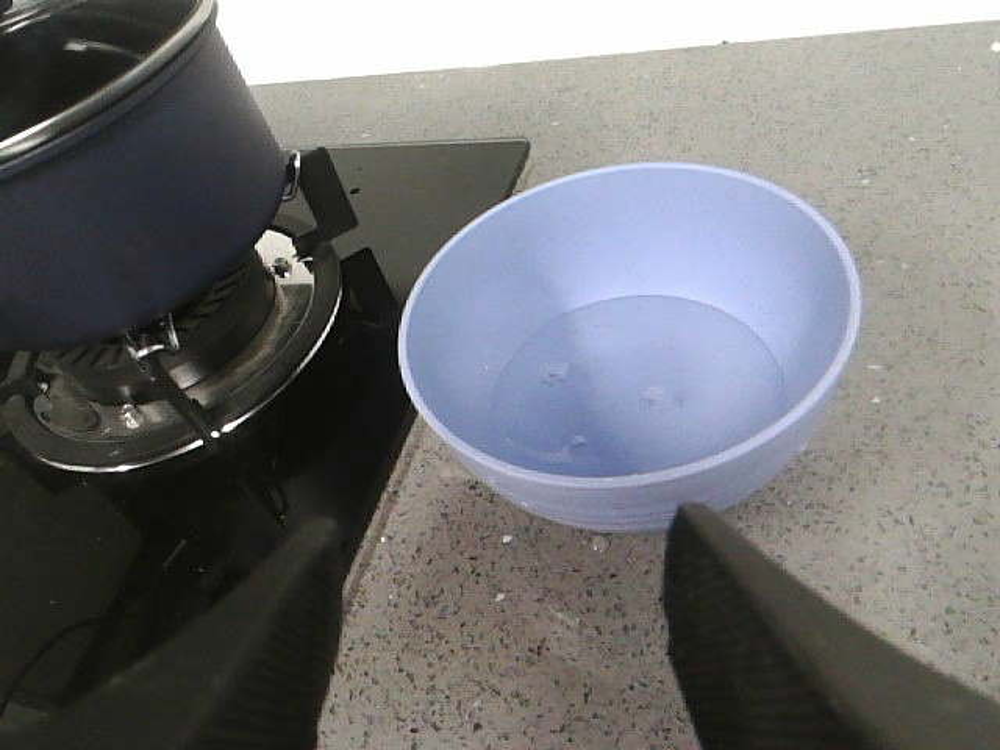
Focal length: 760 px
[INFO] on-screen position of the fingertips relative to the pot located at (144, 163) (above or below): below
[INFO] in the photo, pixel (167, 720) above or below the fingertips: below
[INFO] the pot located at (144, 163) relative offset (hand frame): left 12.9 cm, up 3.9 cm, forward 19.1 cm
